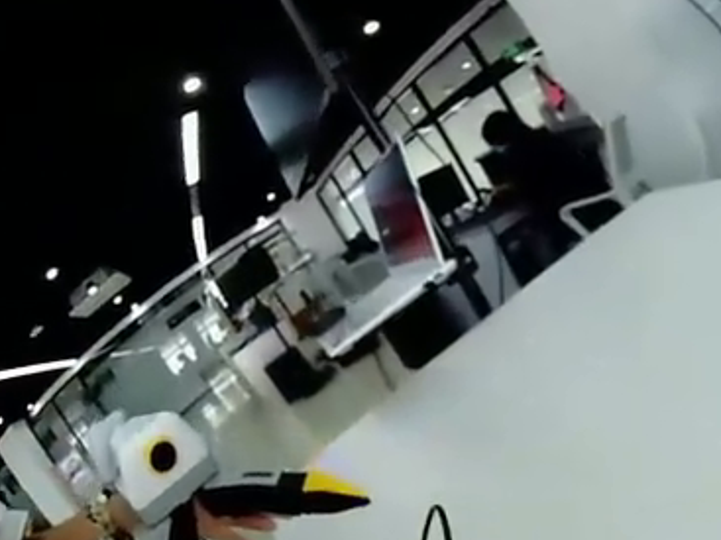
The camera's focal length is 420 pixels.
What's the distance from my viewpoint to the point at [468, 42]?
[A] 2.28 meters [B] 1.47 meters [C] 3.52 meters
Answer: [C] 3.52 meters
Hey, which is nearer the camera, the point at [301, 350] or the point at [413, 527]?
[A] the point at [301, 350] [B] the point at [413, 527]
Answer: [B] the point at [413, 527]
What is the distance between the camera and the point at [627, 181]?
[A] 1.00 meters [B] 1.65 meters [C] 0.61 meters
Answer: [B] 1.65 meters
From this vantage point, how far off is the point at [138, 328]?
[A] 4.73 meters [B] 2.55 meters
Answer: [A] 4.73 meters
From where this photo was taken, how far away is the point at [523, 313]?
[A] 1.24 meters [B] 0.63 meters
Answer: [B] 0.63 meters
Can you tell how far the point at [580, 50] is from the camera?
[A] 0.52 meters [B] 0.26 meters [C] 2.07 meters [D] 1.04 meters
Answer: [C] 2.07 meters
